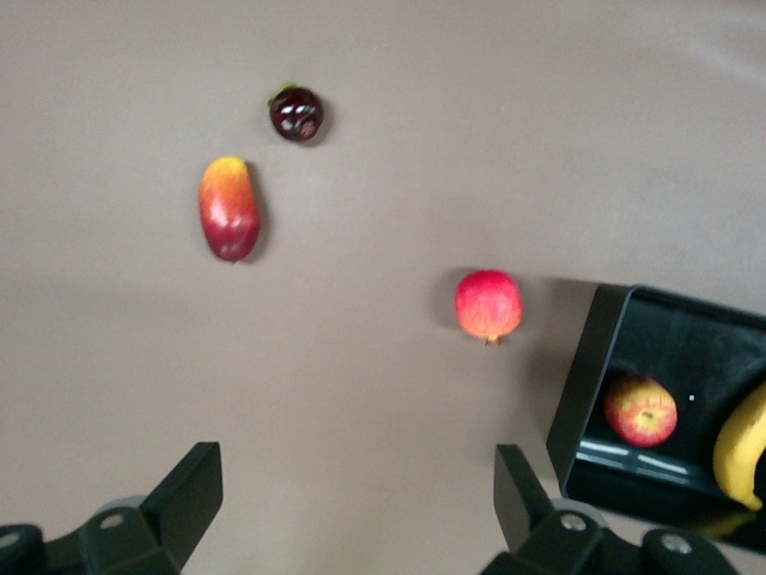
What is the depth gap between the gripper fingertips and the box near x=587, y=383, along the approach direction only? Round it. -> I'd say 34 cm.
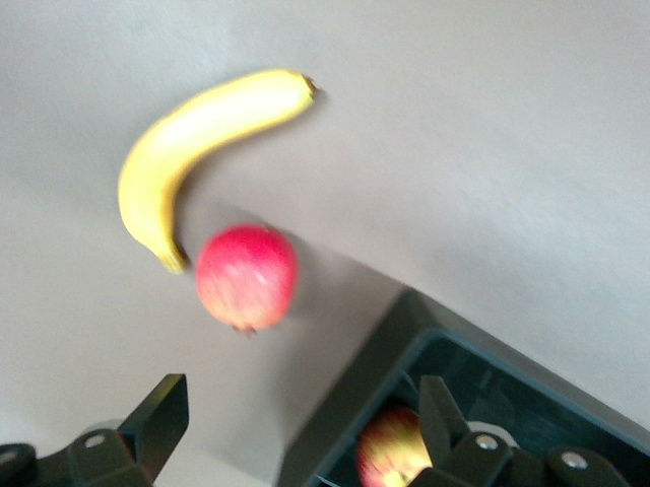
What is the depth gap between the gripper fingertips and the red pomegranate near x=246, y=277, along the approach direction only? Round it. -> I'd say 11 cm.
